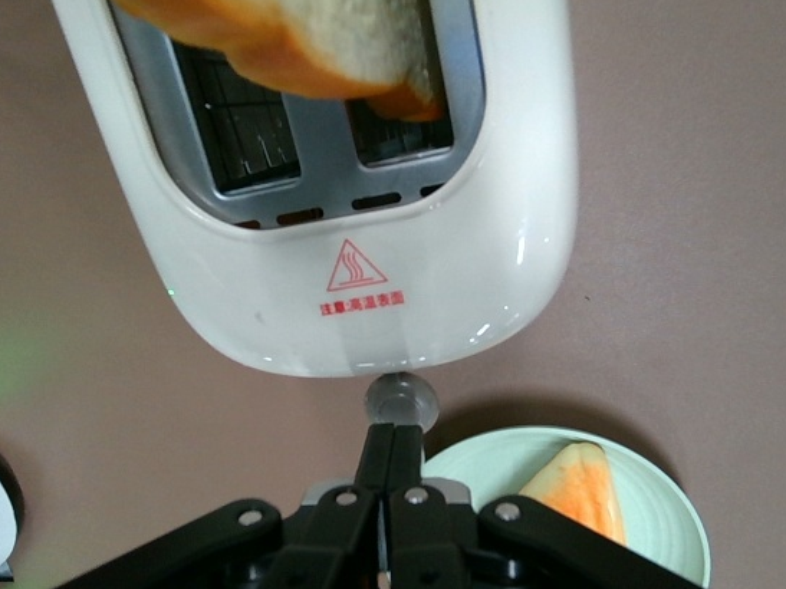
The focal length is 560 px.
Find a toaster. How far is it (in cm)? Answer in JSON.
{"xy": [329, 239], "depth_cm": 14.9}
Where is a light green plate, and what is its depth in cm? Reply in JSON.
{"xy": [495, 461], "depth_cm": 34.6}
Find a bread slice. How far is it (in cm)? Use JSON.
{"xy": [326, 23], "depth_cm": 11.1}
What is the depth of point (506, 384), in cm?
33.5
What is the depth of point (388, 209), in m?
0.146
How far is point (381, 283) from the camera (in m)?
0.151
